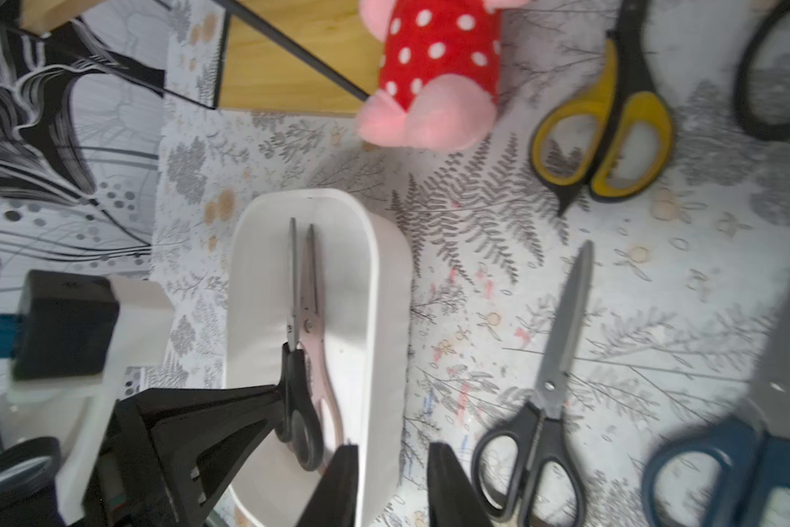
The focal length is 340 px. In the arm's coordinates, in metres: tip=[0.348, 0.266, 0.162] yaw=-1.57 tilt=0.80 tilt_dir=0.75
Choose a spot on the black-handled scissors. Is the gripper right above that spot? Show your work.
Black-handled scissors: at (538, 434)
Spot straight below the gripper: (525, 374)
Offset right in the picture ≈ 0.008 m
Offset up in the picture ≈ -0.032 m
Picture right, in the arm's axes = (cos(yaw), sin(yaw)) = (cos(-1.57), sin(-1.57)) = (0.001, -1.000)
Picture up, in the arm's axes = (-sin(yaw), cos(yaw)) = (1.000, 0.001)
Move = offset right · picture right + offset up · picture up = 0.008 · (0.001, -1.000) + (-0.032) · (1.000, 0.001) = (-0.032, -0.008) m
Goal = tip + move = (0.348, 0.266) + (-0.032, -0.008) = (0.316, 0.258) m
Length of the move = √((-0.032)² + (-0.008)²) = 0.033 m
Lined up (within 0.02 m)? 0.033 ≥ 0.02, so no
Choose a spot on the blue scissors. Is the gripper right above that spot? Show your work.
Blue scissors: at (751, 444)
Spot straight below the gripper: (525, 374)
Offset right in the picture ≈ 0.100 m
Offset up in the picture ≈ -0.017 m
Picture right, in the arm's axes = (cos(yaw), sin(yaw)) = (cos(-1.57), sin(-1.57)) = (0.001, -1.000)
Picture up, in the arm's axes = (-sin(yaw), cos(yaw)) = (1.000, 0.001)
Move = offset right · picture right + offset up · picture up = 0.100 · (0.001, -1.000) + (-0.017) · (1.000, 0.001) = (-0.017, -0.100) m
Goal = tip + move = (0.348, 0.266) + (-0.017, -0.100) = (0.331, 0.166) m
Length of the move = √((-0.017)² + (-0.100)²) = 0.101 m
Lined up (within 0.02 m)? 0.101 ≥ 0.02, so no
